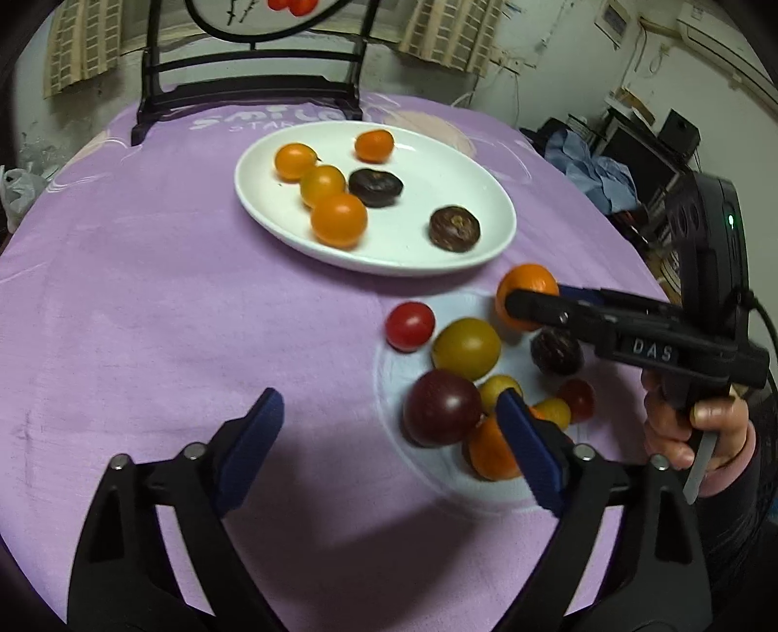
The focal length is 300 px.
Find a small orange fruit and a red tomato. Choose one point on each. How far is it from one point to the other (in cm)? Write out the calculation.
Small orange fruit: pixel (374, 146), depth ≈ 28.5 cm
Red tomato: pixel (412, 321), depth ≈ 16.6 cm
Gap in the image plane ≈ 18.2 cm
Depth gap = 28.5 - 16.6 = 11.9 cm
Distance = sqrt(gap in the image plane^2 + depth gap^2) = sqrt(18.2^2 + 11.9^2) = 21.7 cm
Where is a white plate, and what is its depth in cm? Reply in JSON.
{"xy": [438, 176], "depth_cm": 32.0}
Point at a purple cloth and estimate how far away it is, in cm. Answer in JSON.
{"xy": [150, 310], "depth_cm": 14.2}
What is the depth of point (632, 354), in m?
0.098
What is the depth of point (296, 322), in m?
0.171
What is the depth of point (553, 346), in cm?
18.8
